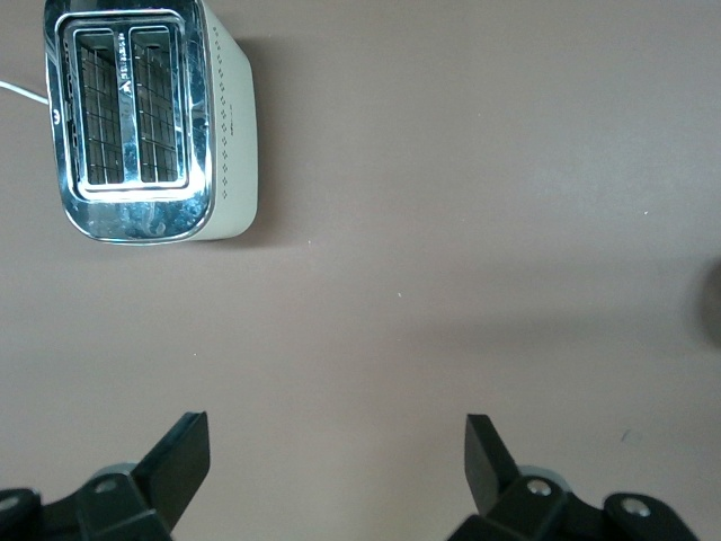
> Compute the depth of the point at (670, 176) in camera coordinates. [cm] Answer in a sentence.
From where the picture was taken, the point at (670, 176) is about 56.2cm away.
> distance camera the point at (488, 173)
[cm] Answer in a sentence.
The point at (488, 173) appears at a camera distance of 57.0cm.
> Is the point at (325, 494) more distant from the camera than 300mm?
Yes.
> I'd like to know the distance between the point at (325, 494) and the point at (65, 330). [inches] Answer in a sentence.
The distance separating the point at (325, 494) and the point at (65, 330) is roughly 17.2in.
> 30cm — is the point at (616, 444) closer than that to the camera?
No.
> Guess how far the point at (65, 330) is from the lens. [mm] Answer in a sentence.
The point at (65, 330) has a depth from the camera of 613mm.
